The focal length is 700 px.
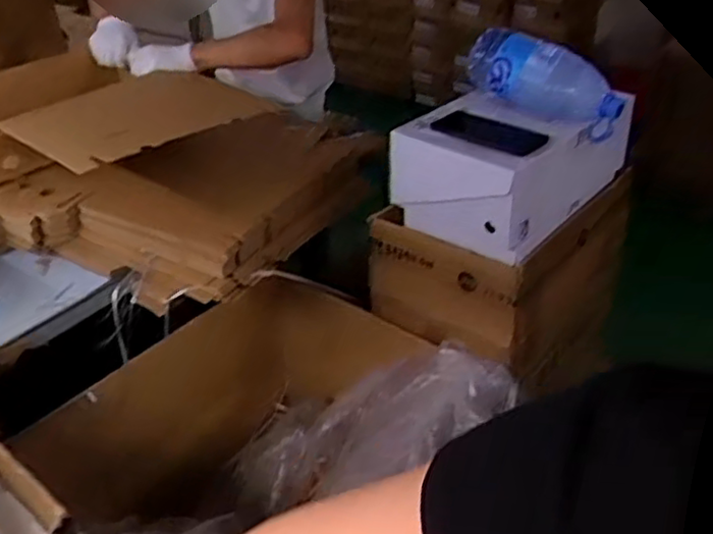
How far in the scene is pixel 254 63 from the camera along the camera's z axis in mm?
1338

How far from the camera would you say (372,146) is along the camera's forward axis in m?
1.32

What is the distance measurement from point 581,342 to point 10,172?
1.05 m

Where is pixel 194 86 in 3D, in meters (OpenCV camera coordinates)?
(-0.310, -0.345, 1.332)

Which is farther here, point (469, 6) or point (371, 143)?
point (469, 6)

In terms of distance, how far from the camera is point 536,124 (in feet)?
3.38

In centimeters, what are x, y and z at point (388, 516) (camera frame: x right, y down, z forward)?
(1.6, 12.2, 34.1)

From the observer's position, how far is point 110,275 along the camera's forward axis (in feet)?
3.64

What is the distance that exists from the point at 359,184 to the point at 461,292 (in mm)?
332

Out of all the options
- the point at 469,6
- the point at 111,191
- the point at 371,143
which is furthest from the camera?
the point at 469,6

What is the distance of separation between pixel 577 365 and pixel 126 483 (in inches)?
31.87

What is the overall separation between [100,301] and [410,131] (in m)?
0.53

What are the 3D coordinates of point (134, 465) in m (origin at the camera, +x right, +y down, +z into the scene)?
(-0.374, 0.334, 1.180)

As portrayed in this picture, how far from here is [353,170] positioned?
51.38 inches

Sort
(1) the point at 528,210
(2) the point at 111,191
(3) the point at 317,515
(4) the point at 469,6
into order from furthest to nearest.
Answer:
(4) the point at 469,6 > (2) the point at 111,191 > (1) the point at 528,210 > (3) the point at 317,515

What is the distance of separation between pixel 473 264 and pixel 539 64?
316mm

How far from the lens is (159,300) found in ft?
3.46

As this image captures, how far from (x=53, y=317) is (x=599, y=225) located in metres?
0.89

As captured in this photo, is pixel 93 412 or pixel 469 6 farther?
pixel 469 6

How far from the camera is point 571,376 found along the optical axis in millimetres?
1270

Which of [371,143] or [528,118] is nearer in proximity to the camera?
[528,118]

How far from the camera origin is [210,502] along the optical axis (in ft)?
4.06

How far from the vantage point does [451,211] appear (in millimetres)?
999
